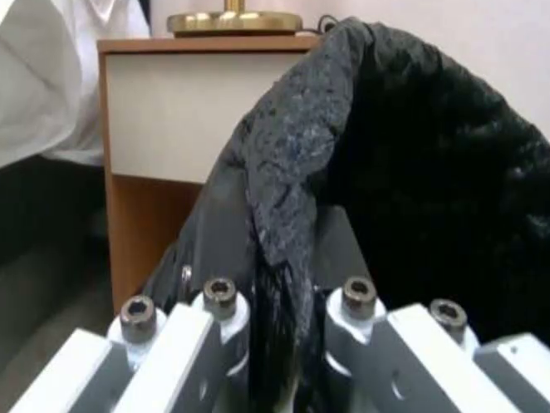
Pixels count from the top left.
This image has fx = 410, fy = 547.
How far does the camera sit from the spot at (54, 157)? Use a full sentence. The spot at (54, 157) lies at roughly 0.603 metres from the camera.
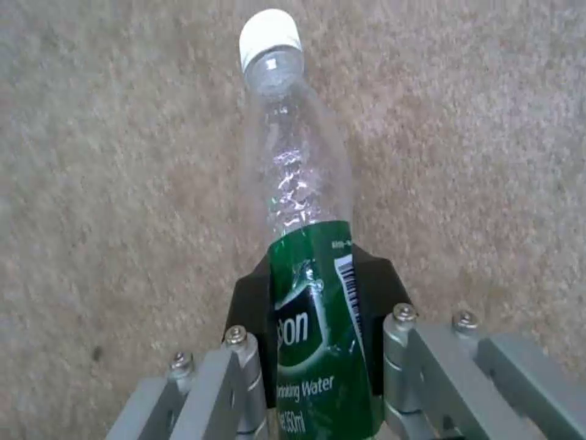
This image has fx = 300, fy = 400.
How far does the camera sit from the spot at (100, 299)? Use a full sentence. The spot at (100, 299) lies at roughly 0.146 metres from the camera.
